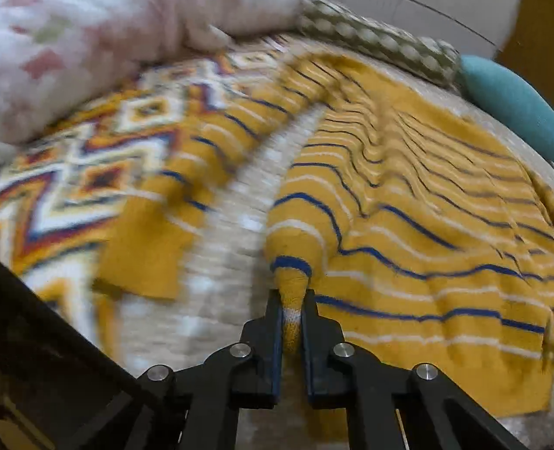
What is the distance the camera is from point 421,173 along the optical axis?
0.25 m

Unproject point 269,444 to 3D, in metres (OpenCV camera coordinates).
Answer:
(-0.006, 0.121, 0.111)

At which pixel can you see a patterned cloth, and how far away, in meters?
(77, 163), 0.209 meters

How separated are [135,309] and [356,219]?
160 mm

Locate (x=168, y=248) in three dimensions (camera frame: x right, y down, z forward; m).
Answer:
(-0.063, 0.013, 0.146)

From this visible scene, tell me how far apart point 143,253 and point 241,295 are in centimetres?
6.0

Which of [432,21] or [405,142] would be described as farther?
[432,21]

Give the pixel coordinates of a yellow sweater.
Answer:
(403, 219)

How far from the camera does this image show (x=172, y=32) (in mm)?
319

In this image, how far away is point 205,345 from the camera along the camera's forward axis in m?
0.13

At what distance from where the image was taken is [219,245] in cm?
16.8

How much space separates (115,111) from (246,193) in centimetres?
22.4

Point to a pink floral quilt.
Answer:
(98, 32)

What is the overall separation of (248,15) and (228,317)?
520mm

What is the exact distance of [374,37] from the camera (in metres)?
0.47

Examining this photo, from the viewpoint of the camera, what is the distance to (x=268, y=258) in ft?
0.46

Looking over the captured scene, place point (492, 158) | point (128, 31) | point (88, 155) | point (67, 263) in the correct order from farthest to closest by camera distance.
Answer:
point (492, 158), point (128, 31), point (88, 155), point (67, 263)

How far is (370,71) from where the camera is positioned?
0.39 m

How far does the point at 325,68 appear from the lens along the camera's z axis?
13.02 inches

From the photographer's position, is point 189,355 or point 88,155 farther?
point 88,155
